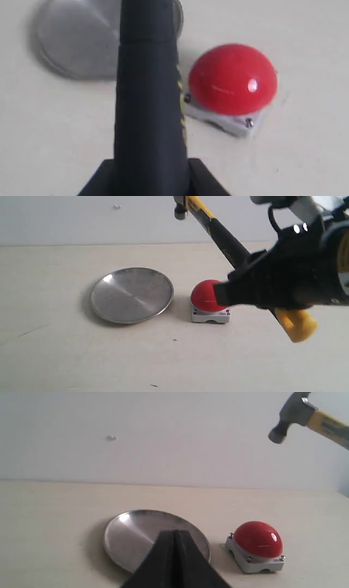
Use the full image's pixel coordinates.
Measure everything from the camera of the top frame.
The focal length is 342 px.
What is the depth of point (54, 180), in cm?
36.9
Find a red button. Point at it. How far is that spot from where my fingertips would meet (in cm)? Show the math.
Where the fingertips would meet: at (151, 183), depth ≈ 12.0 cm
Red button: at (232, 78), depth ≈ 34.2 cm
Forward = object depth - fingertip depth = 34.2 - 12.0 = 22.2 cm
Right of the fingertips ≈ 8.3 cm
Down from the fingertips ≈ -4.3 cm
Distance = √(forward² + right² + down²) = √(22.2² + 8.3² + (-4.3)²) = 24.1 cm
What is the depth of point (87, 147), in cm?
38.7
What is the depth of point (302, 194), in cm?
33.9
